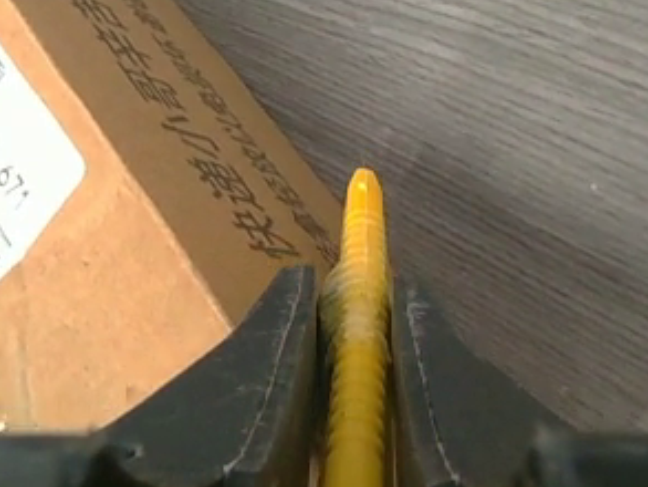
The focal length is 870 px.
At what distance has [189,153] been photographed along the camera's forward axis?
19.8 cm

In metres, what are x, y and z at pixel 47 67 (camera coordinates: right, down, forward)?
(-0.058, -0.037, 0.183)

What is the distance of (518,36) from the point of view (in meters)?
0.214

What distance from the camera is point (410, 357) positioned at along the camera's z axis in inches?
4.09

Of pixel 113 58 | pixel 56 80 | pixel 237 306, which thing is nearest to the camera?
pixel 237 306

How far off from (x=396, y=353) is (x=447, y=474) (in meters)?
0.039

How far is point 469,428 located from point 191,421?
1.04 inches

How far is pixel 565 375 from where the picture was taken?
0.207 metres

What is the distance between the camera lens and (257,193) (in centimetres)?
20.7

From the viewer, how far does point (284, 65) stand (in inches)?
10.22

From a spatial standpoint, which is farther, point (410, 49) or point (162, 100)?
point (410, 49)

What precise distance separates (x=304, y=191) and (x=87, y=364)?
0.081m

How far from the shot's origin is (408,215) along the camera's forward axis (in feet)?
0.767

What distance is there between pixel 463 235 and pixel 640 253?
0.151 feet

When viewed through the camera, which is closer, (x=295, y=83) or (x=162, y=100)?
(x=162, y=100)

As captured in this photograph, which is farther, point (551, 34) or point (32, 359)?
point (551, 34)

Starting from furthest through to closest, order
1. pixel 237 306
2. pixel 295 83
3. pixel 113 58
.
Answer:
pixel 295 83, pixel 113 58, pixel 237 306

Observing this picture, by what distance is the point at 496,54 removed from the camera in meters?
0.218

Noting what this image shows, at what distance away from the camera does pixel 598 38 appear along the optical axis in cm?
20.1

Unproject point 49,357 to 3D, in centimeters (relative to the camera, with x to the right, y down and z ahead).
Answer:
(-5.5, 2.3, 17.7)

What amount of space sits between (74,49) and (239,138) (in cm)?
5.2

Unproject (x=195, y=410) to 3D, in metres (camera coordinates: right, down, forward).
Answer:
(-0.013, 0.017, 0.088)

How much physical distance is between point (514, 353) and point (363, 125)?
0.075m
